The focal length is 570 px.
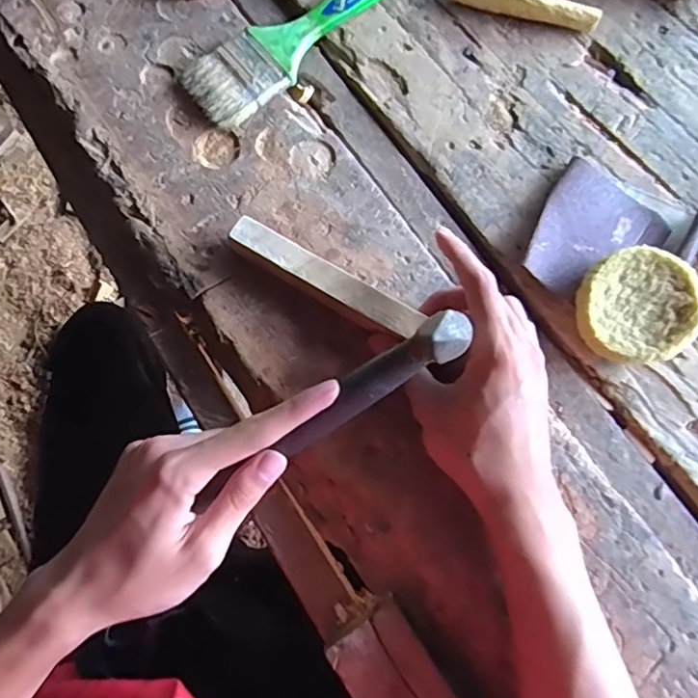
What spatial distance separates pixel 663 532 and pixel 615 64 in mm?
349

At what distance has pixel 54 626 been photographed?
28.0 cm

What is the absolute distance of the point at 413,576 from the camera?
0.364 meters

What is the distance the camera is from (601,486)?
378 millimetres

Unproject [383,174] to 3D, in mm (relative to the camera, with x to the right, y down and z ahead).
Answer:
(25, -133, 429)

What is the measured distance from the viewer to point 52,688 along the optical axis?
40.6cm

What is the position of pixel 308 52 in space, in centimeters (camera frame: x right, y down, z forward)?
(-3.3, -24.1, 45.2)

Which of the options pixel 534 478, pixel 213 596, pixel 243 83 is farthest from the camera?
pixel 213 596

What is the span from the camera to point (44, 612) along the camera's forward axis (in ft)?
0.924

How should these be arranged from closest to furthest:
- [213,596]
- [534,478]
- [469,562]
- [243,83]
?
[534,478] → [469,562] → [243,83] → [213,596]

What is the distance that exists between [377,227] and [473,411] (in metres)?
0.159

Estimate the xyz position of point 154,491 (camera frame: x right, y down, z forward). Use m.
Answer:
(-0.099, 0.072, 0.285)

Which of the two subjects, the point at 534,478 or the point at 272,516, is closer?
the point at 534,478

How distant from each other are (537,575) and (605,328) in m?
0.165

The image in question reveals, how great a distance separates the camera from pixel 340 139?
0.437m

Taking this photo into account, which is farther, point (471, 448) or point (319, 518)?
point (319, 518)

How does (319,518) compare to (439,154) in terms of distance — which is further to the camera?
(439,154)

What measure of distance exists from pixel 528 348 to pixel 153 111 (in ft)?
1.081

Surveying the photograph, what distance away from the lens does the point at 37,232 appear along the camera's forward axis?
3.709ft

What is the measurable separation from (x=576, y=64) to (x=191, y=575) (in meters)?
0.457

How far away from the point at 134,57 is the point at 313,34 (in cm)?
14.6

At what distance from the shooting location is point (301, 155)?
0.427 metres

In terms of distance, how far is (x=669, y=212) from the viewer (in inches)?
16.48
